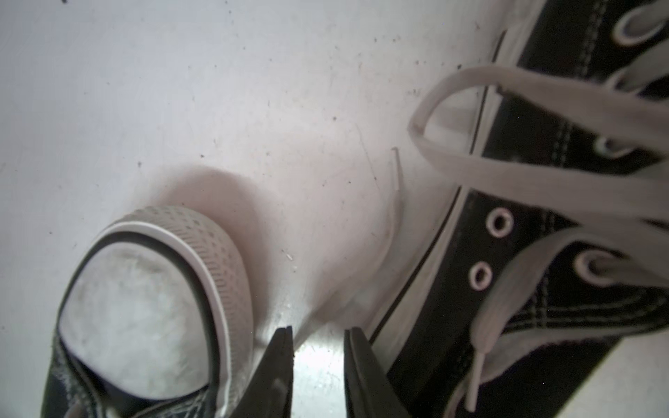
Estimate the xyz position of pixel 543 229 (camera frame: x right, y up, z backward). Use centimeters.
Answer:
(7.0, -0.6, -7.4)

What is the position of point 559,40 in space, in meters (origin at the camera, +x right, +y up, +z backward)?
(0.078, 0.051, -0.077)

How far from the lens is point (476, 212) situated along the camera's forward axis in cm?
8.0

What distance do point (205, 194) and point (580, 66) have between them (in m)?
0.153

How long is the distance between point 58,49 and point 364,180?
0.176 m

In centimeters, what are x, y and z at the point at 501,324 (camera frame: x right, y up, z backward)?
(6.4, -3.9, -8.4)

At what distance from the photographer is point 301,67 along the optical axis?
0.372ft

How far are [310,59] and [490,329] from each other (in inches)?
5.09

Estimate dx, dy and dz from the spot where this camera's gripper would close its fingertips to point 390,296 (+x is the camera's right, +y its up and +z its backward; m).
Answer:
(0.033, 0.011, -0.019)

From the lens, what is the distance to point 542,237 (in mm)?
74

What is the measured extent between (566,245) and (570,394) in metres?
0.052

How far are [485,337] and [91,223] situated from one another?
0.191 m

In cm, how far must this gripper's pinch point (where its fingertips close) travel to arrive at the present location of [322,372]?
3.6

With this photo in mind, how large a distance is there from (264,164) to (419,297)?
3.46 inches

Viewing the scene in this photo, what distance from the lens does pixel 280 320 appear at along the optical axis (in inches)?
4.74

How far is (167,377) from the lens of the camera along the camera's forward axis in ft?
0.274

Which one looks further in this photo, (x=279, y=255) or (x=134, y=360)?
(x=279, y=255)

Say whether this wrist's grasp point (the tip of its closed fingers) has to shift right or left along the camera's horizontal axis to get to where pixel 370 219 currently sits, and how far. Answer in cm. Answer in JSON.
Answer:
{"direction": "right", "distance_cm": 2.2}

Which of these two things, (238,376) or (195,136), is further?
(195,136)

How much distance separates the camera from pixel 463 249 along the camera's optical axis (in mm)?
82

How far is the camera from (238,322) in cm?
9.6

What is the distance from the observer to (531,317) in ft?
0.261

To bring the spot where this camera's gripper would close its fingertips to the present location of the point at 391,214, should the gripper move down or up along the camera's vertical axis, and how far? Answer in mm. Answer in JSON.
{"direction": "up", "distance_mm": 48}

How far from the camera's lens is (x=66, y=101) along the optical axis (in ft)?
0.411

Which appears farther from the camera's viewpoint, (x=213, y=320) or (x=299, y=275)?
(x=299, y=275)
